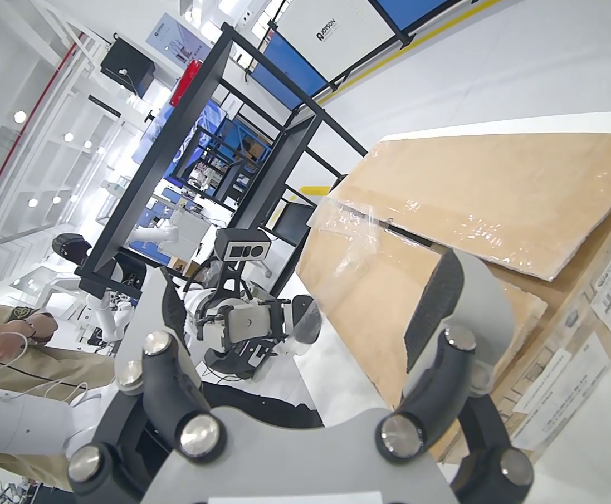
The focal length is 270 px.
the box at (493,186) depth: 0.204 metres
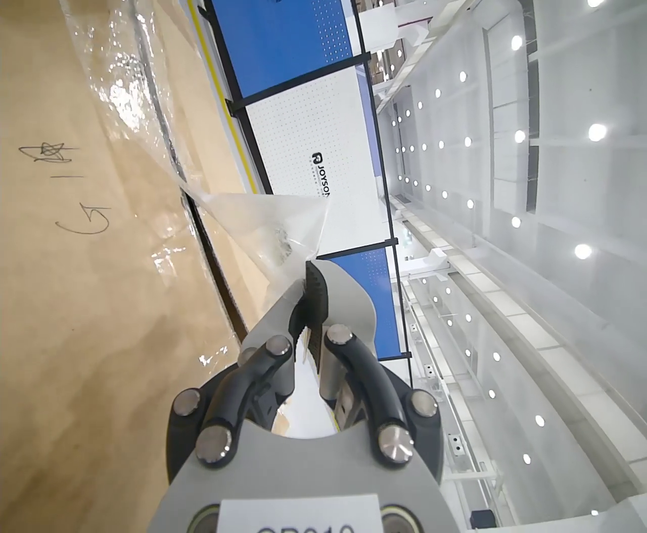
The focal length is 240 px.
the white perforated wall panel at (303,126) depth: 2.068 metres
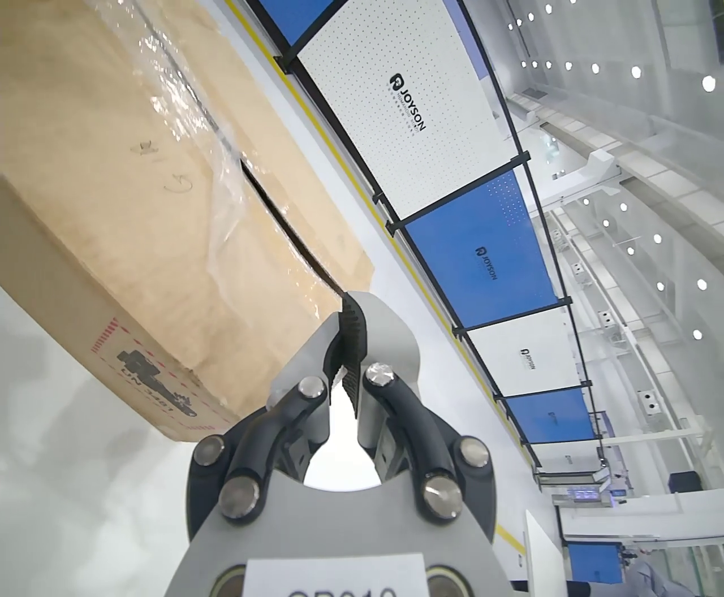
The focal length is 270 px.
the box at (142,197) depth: 0.149 metres
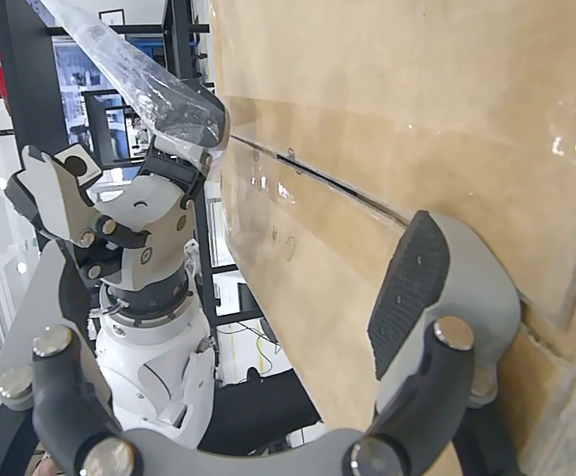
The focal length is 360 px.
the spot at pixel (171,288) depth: 0.262 metres
